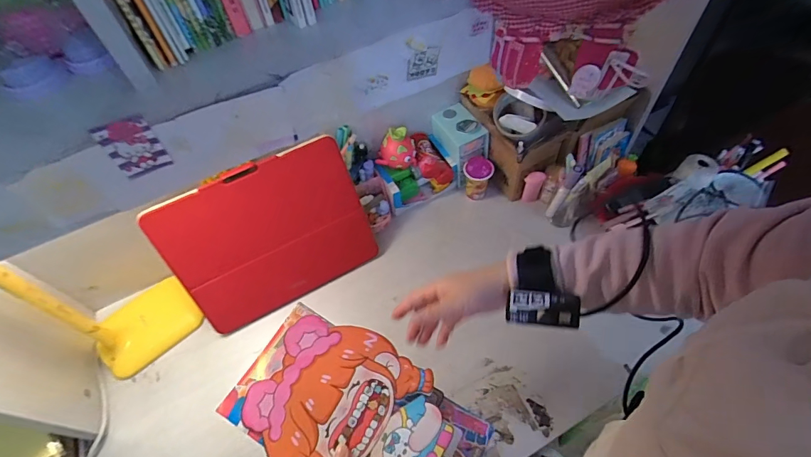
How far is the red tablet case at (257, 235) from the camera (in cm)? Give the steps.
Edge pixels: (172, 273), (355, 185)
Physical size ≈ 31.0 cm
Apparent size = √((355 - 172)² + (273 - 185)²) = 203 px
Focal length ≈ 410 px
Distance = focal length × physical size / apparent size = 410 × 31.0 / 203 = 62.6 cm
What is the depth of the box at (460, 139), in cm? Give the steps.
Edge pixels: (430, 119), (463, 177)
Physical size ≈ 12.5 cm
Apparent size = √((463 - 430)² + (177 - 119)²) = 67 px
Distance = focal length × physical size / apparent size = 410 × 12.5 / 67 = 76.5 cm
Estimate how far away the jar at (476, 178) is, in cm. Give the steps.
Edge pixels: (478, 155), (478, 199)
Physical size ≈ 8.1 cm
Apparent size = 199 - 155 = 44 px
Distance = focal length × physical size / apparent size = 410 × 8.1 / 44 = 75.5 cm
